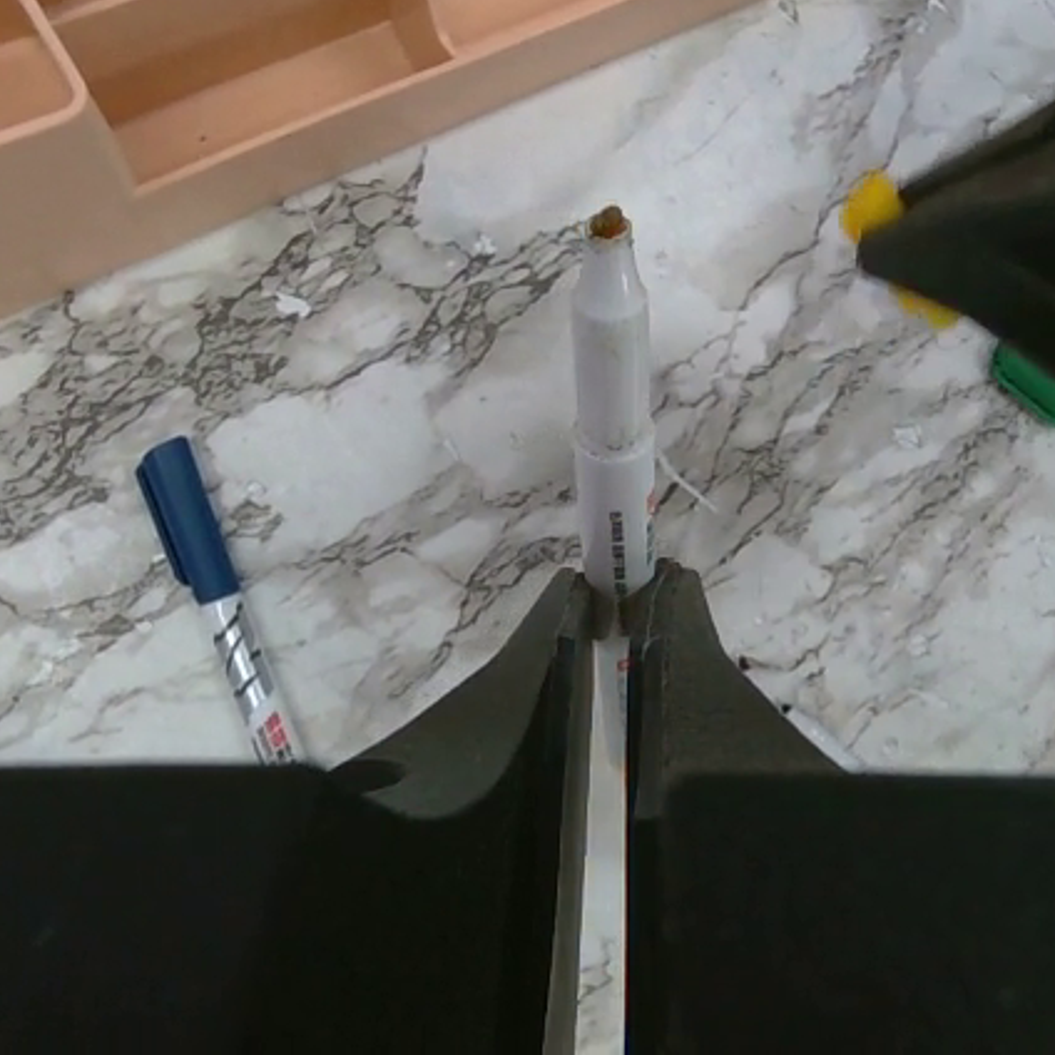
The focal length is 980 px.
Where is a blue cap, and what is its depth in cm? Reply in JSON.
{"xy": [170, 476], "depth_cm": 24.0}
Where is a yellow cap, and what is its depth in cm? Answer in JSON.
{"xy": [872, 207], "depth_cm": 22.0}
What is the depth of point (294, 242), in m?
0.263
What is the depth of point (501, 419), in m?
0.278
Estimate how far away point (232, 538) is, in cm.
25.3
